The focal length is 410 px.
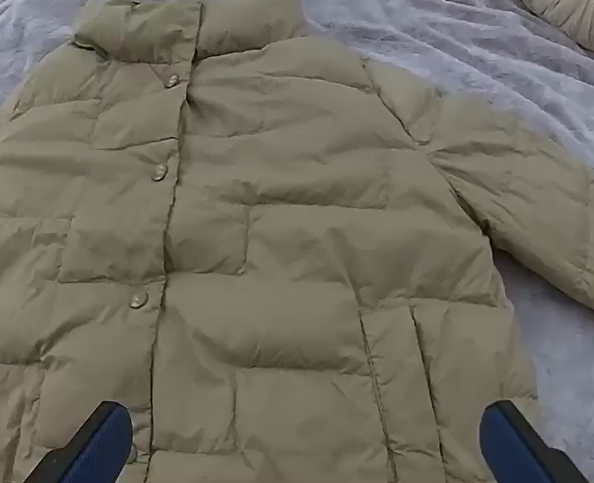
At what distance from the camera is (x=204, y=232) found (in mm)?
303

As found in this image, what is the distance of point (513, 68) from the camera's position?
466mm

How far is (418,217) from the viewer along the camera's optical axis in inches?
12.01

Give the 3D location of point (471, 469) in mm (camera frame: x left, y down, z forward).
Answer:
(-120, 152, 229)

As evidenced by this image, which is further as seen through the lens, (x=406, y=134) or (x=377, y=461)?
(x=406, y=134)

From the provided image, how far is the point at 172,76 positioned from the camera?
0.363 m

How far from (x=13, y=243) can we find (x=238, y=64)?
0.263 metres

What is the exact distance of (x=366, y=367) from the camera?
261 mm

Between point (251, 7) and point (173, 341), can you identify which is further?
point (251, 7)

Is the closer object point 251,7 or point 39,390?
point 39,390

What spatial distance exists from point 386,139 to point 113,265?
240mm

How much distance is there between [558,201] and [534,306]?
10.4 centimetres

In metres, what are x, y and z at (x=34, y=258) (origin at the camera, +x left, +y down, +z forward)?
(0.217, 0.008, 0.290)

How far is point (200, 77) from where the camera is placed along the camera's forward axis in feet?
1.194

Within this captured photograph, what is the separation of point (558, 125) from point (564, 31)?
0.294 m

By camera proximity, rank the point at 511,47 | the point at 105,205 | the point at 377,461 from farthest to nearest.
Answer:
1. the point at 511,47
2. the point at 105,205
3. the point at 377,461

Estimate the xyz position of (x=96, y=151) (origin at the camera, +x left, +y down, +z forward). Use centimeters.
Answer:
(17.9, -8.4, 33.3)

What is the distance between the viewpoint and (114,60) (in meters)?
0.369

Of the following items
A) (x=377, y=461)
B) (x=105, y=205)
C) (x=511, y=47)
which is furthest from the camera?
(x=511, y=47)

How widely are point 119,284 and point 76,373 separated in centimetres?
7.5

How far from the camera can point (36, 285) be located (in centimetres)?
27.9

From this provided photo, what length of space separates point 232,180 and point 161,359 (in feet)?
0.482

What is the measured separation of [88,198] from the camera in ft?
1.033
